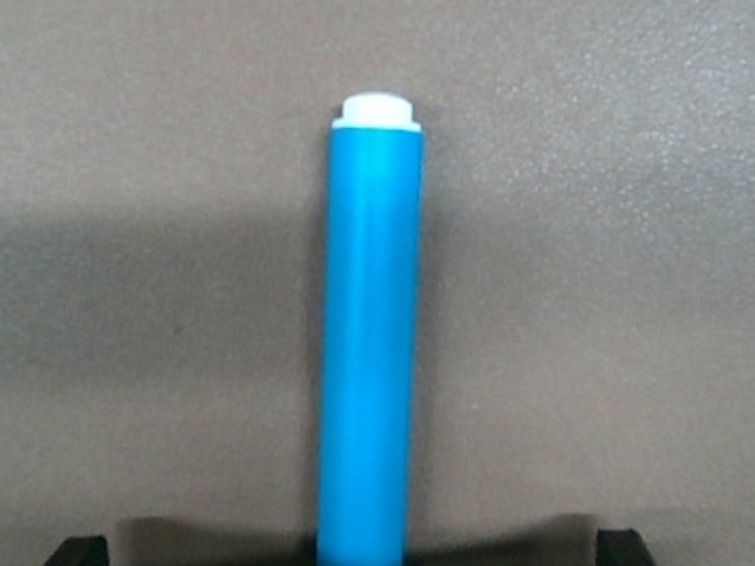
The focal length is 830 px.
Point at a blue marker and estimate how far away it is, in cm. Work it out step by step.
Position in the image: (377, 139)
Endpoints: (321, 423), (406, 427)
Span in the image = √((406 - 321)² + (427 - 423)²) = 85 px
Physical span ≈ 1.4 cm
Depth = focal length × physical span / span in the image = 830 × 1.4 / 85 = 13.7 cm
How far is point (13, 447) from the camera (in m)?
0.15
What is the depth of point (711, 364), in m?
0.15
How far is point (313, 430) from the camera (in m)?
0.15
